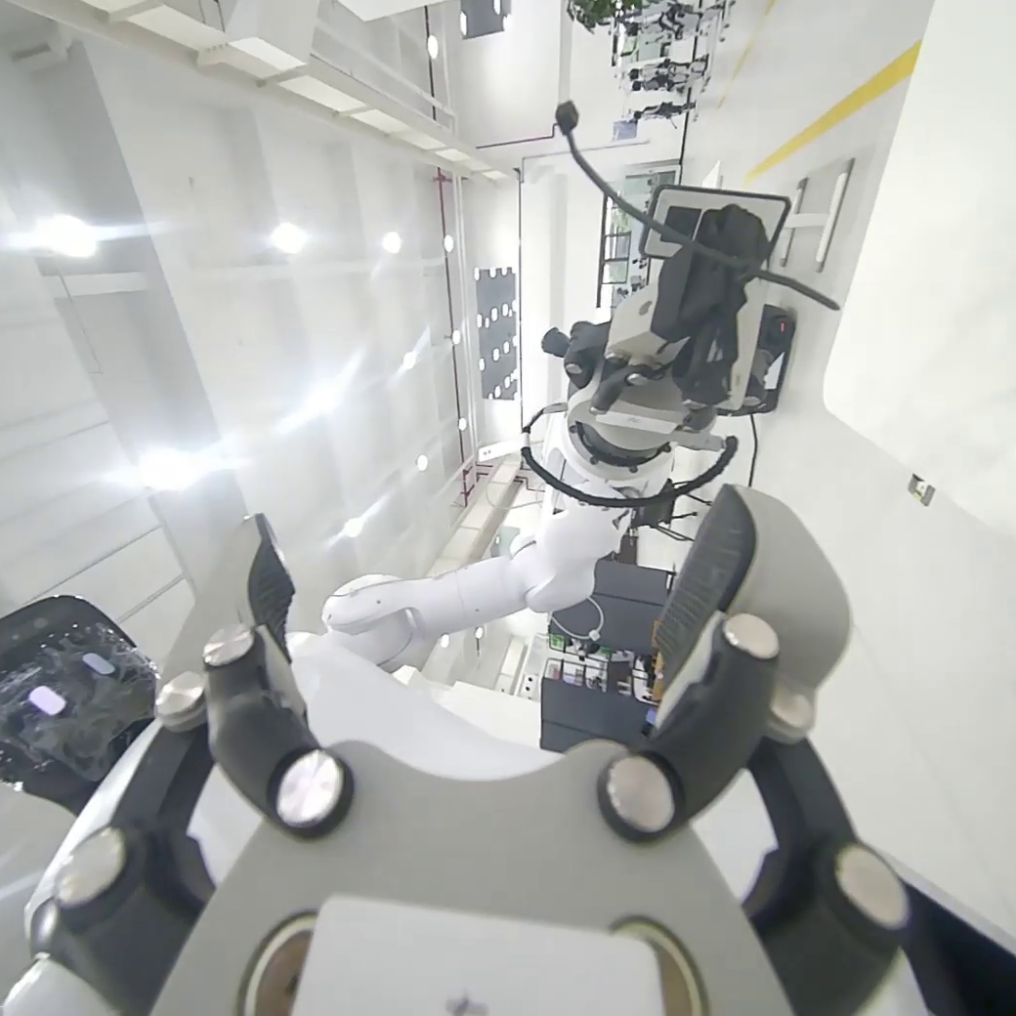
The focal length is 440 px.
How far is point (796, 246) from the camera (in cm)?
250.1
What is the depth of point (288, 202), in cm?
465.5
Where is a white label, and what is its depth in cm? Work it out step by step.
Pixel: (381, 965)
Endpoints: (306, 963), (656, 963)
Size in pixels = 656 − 306 = 350 px
Physical size ≈ 4.0 cm
Distance from the camera = focal length × physical size / size in pixels = 440 × 4.0 / 350 = 5.0 cm
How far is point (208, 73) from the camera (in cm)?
362.5
